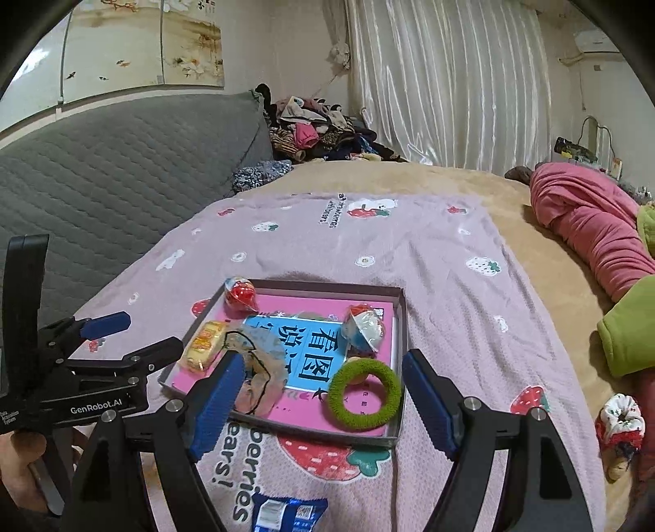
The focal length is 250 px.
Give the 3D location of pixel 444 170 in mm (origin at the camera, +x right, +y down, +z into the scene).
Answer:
(651, -630, 1156)

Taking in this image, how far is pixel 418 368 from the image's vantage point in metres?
0.100

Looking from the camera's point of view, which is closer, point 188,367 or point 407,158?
point 188,367

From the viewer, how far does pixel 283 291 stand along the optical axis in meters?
0.419

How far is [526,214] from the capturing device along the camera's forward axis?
25.69 inches

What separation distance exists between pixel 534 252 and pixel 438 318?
0.394 metres

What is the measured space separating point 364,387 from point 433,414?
20.9 centimetres

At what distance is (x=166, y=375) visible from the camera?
11.07 inches

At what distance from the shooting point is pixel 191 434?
0.206 feet

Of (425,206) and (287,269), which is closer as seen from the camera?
(287,269)

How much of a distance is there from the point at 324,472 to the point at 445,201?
783 millimetres

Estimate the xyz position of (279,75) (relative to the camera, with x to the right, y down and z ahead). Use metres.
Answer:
(-0.477, -2.192, 1.893)

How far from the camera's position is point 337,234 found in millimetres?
568

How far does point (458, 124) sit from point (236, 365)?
2656 millimetres

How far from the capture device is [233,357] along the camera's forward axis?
0.110 meters

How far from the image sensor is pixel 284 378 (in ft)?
0.852

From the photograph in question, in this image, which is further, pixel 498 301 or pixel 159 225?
pixel 159 225

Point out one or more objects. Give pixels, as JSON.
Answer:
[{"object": "floral scrunchie", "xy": [619, 421]}, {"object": "blue packet", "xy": [286, 512]}]
